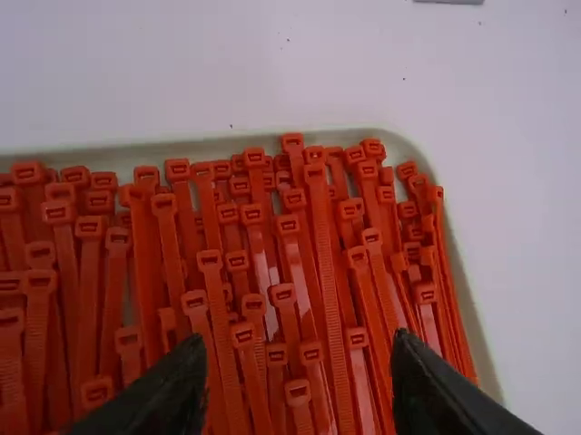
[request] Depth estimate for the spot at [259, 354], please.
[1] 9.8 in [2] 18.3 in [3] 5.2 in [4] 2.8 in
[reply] [3] 5.2 in
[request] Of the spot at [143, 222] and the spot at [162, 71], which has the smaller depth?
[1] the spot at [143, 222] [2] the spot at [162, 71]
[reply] [1] the spot at [143, 222]
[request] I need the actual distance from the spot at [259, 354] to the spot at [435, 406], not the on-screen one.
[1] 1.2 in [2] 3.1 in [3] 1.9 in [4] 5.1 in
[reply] [2] 3.1 in
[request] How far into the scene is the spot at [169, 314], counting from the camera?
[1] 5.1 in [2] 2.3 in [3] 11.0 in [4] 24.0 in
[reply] [1] 5.1 in
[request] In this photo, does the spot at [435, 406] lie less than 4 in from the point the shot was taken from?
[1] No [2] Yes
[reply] [2] Yes
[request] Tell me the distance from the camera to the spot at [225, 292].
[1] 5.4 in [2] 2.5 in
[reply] [1] 5.4 in
